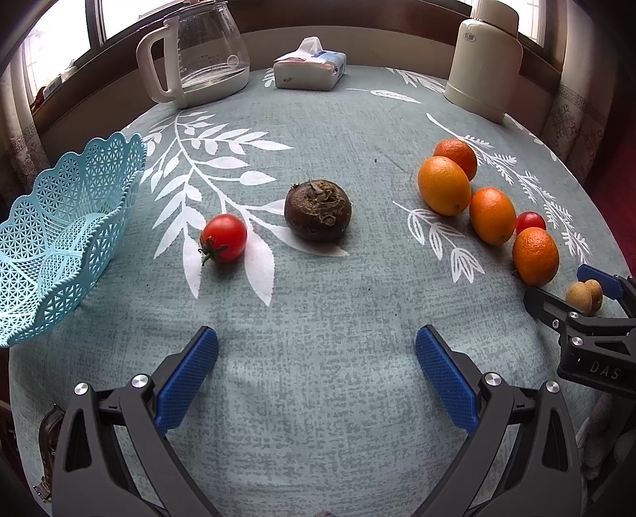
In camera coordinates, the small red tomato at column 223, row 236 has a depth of 12.1 cm.
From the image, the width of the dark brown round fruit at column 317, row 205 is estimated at 3.8 cm.
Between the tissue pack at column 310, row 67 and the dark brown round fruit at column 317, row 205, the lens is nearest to the dark brown round fruit.
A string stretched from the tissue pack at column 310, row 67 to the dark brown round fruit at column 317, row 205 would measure 28.3 cm.
